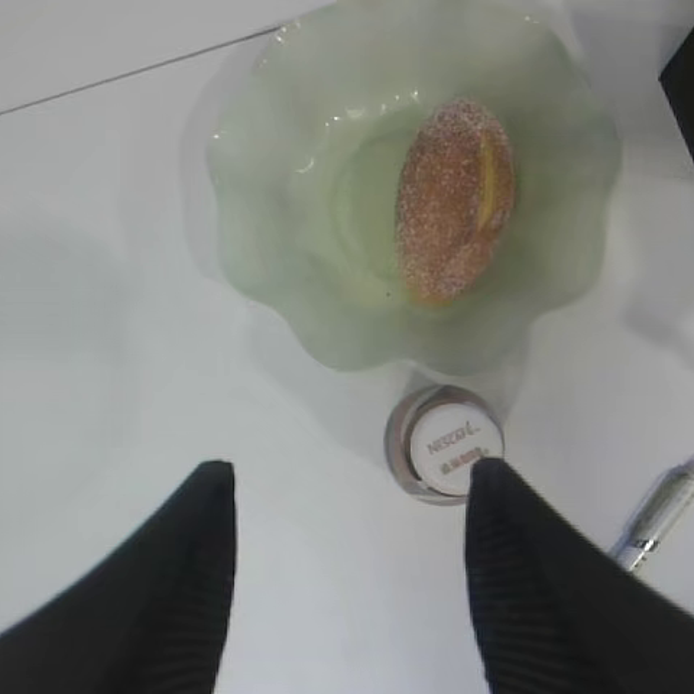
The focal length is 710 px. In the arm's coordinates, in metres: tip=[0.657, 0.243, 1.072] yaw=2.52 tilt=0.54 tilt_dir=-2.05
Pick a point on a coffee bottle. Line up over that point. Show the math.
Coffee bottle: pixel (446, 443)
Where the gripper would land: (381, 465)
Gap right in the picture ≈ 0.025 m
Gap up in the picture ≈ 0.010 m
Picture right, in the arm's axes = (cos(yaw), sin(yaw)) = (cos(2.52), sin(2.52)) = (-0.813, 0.582)
Picture up, in the arm's axes = (-sin(yaw), cos(yaw)) = (-0.582, -0.813)
Move = gap right · picture right + gap up · picture up = 0.025 · (-0.813, 0.582) + 0.010 · (-0.582, -0.813) = (-0.026, 0.006) m
Target = tip + move = (0.657, 0.243) + (-0.026, 0.006) = (0.631, 0.249) m
Distance to move = √((-0.026)² + 0.006²) = 0.027 m
Lined up before moving (within 0.02 m)? 0.027 ≥ 0.02, so no
